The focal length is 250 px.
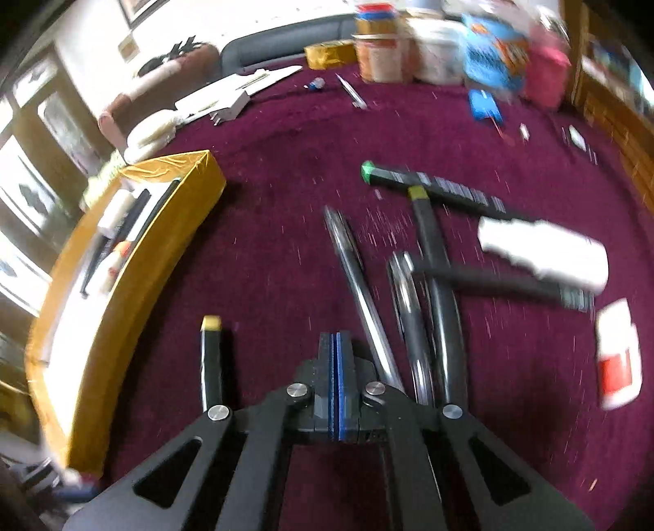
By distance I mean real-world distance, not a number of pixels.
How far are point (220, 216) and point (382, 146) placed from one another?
156mm

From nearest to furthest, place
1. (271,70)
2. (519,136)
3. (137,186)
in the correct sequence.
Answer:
1. (519,136)
2. (137,186)
3. (271,70)

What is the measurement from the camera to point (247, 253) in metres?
0.170

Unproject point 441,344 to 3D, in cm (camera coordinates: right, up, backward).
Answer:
(5.3, -3.2, -10.7)

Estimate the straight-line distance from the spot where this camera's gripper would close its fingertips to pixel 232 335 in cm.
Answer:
6.1

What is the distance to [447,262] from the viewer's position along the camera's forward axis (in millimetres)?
121

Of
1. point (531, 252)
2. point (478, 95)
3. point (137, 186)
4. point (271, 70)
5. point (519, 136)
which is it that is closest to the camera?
point (531, 252)

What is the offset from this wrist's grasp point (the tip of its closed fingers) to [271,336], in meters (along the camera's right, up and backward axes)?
(-0.033, 0.003, -0.008)

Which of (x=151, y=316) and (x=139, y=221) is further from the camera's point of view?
(x=139, y=221)

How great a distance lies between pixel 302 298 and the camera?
0.145 metres

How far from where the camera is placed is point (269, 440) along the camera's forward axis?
2.32 inches

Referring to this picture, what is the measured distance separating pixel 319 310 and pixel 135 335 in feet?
0.480

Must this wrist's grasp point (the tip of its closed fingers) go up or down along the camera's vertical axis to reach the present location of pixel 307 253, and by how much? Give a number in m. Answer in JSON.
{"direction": "up", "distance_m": 0.051}

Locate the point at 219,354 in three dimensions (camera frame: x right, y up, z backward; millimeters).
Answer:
(-62, -44, -129)

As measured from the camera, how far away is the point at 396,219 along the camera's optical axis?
0.160m

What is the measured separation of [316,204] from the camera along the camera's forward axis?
17.9 centimetres

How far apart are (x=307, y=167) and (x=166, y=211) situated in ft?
0.406

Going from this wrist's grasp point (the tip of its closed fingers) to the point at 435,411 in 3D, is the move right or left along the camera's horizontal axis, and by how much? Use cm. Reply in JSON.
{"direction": "right", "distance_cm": 3.5}

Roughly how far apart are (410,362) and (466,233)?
0.305 ft

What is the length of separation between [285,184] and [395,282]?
128mm

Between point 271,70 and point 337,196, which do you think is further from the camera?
point 271,70

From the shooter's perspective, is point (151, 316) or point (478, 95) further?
point (478, 95)

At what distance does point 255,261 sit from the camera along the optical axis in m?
0.165

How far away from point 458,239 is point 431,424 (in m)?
0.117

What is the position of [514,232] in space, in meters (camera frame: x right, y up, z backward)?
(0.107, 0.026, -0.115)

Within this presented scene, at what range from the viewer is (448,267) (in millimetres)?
116

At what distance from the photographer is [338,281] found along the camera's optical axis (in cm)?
14.6
